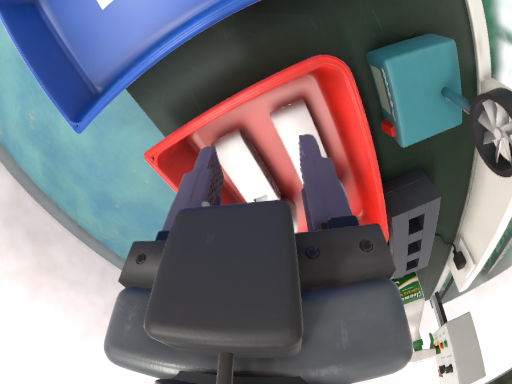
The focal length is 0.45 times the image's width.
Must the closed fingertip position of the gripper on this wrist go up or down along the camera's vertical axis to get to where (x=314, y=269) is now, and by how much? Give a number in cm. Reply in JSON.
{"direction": "down", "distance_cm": 4.7}

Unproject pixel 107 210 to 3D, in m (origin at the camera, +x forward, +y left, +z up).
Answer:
(1.533, 1.170, -0.146)

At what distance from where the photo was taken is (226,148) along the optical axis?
263 millimetres

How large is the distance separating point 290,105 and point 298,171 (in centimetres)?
8.0

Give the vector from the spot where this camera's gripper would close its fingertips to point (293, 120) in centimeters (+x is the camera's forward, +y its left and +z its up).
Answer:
(8.0, -3.8, 5.3)

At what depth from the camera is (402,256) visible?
1.154 ft

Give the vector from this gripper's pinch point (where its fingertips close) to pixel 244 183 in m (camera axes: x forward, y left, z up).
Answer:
(0.133, 0.017, -0.014)

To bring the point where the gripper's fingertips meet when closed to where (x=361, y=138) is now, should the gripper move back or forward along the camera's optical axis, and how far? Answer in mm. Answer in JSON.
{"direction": "forward", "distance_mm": 50}

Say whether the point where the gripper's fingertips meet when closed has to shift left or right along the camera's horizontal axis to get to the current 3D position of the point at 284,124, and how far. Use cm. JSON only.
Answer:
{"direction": "right", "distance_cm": 2.9}

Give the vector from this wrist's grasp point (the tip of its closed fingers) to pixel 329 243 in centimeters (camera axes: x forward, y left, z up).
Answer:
(-8.7, -2.1, -4.1)

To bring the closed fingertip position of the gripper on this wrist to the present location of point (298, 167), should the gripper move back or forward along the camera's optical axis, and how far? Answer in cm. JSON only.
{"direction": "forward", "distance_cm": 11.2}

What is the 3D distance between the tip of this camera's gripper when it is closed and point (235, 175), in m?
0.130

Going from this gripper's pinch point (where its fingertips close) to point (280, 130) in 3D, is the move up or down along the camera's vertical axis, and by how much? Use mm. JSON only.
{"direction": "up", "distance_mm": 43}

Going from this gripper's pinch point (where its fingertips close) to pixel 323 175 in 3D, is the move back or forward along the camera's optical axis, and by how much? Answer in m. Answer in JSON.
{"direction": "back", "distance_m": 0.048}

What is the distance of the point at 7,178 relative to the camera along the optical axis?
1.101m

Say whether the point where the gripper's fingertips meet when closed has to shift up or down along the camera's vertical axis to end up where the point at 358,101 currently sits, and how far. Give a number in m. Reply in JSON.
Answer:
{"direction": "up", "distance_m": 0.055}

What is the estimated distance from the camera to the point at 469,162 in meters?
0.282

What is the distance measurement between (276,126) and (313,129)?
41 mm

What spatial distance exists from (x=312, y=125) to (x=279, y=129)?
37mm

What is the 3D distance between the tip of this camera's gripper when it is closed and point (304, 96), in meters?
0.130
